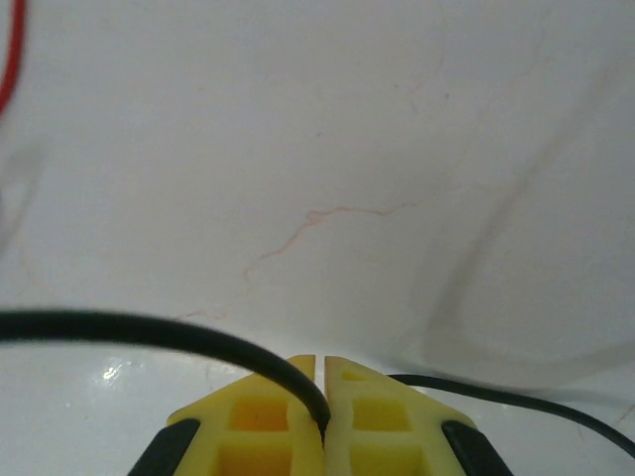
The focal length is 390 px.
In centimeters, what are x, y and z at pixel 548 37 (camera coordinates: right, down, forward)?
(5.9, -5.1, 9.8)

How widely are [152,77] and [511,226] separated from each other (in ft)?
0.378

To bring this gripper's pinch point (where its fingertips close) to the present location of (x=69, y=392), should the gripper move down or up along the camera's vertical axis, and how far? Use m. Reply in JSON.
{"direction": "down", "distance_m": 0.023}

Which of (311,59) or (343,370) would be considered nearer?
(343,370)

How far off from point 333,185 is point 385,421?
0.065 m

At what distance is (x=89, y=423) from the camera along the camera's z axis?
143 mm

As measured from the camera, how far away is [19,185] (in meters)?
0.135

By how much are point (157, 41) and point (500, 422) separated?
15.4 cm

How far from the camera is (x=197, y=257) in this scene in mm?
125

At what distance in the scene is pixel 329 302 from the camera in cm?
11.9

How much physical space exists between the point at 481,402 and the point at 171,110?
0.422 ft

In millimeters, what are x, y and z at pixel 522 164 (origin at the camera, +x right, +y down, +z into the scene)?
(55, -20, 103)

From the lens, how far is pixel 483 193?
0.348 ft

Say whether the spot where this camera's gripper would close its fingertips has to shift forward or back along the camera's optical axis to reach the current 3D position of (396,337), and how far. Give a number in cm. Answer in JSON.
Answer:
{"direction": "forward", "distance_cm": 2.2}

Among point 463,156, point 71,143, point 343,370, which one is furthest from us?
point 71,143

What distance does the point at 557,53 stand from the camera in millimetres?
98

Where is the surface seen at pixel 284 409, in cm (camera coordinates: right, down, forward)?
(-0.6, 3.2, 7.2)

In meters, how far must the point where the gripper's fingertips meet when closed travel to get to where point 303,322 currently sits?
0.029

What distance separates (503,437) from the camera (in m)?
0.114

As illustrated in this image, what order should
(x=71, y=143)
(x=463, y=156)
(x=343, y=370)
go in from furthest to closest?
(x=71, y=143) > (x=463, y=156) > (x=343, y=370)

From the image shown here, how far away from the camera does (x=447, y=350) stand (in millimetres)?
113

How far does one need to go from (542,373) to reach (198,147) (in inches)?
4.75

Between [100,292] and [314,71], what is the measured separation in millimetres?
102

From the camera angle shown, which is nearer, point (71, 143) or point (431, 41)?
point (431, 41)

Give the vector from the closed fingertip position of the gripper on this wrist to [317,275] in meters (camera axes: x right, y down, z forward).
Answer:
(-0.001, -0.022, 0.024)

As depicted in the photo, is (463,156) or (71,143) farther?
(71,143)

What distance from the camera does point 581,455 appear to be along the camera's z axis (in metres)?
0.110
